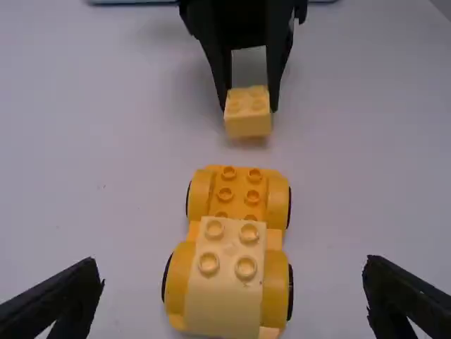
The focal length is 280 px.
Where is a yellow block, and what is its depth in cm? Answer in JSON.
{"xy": [248, 118], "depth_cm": 19.2}
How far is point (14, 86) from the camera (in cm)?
27.5
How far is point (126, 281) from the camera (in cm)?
15.5
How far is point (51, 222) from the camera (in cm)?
17.9
